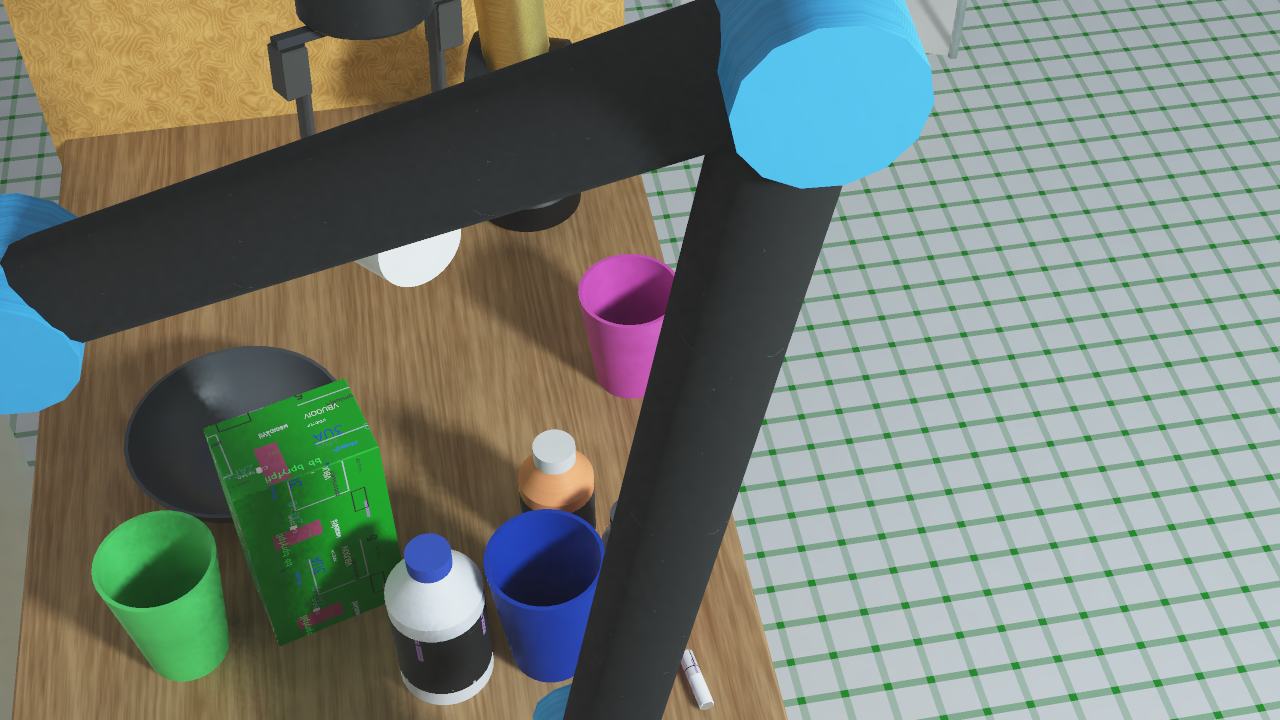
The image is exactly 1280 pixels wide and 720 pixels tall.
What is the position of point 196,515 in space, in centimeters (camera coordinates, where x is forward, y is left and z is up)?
(114.8, 31.9, -11.2)

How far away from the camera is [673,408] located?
0.641 meters

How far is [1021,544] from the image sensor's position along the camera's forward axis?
2232 mm

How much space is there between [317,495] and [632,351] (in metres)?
0.297

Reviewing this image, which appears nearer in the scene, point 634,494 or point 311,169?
point 311,169

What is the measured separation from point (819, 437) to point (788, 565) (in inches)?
9.26

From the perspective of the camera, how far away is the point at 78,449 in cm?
125.2

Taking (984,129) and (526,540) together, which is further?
(984,129)

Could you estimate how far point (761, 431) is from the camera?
2369 millimetres

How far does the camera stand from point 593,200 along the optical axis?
1441 millimetres

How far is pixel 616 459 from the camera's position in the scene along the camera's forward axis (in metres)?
1.244

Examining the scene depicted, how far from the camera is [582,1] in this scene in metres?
1.487

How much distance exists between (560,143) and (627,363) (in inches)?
27.39

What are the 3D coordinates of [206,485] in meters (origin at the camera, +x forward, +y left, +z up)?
(1.223, 0.333, -0.096)

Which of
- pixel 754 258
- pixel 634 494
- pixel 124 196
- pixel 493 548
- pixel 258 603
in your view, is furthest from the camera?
pixel 124 196

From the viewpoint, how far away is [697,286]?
0.595m

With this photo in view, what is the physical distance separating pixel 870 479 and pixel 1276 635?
0.581 meters

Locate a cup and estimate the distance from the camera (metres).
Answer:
(624, 302), 1.286 metres

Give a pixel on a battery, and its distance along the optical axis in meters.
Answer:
[696,680], 1.102 meters
